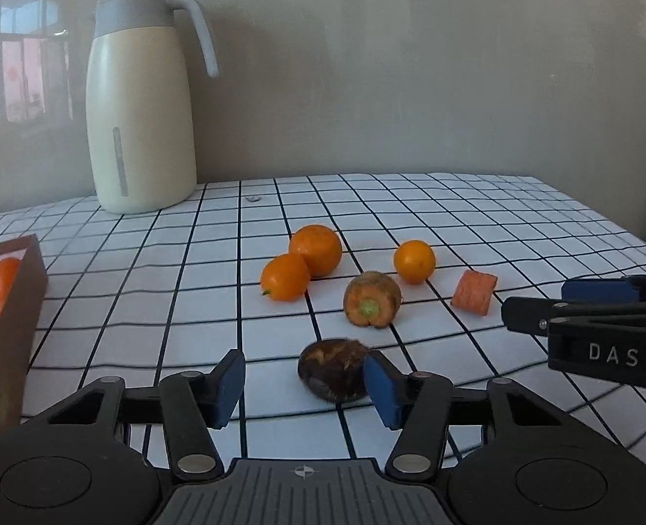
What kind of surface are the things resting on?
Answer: A white tabletop with black grid lines
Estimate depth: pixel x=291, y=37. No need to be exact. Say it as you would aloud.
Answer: Four hundred thirty-seven millimetres.
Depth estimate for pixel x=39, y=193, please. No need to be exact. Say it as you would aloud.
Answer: Four hundred forty-nine millimetres.
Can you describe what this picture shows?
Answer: A robot gripper reaches over a table with small orange fruits, a carrot piece and a couple of brownish items, with a cream-coloured jug standing at the back.
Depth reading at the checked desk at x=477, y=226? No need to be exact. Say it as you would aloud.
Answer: Three hundred seventy-nine millimetres.
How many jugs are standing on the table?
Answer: There is one jug.
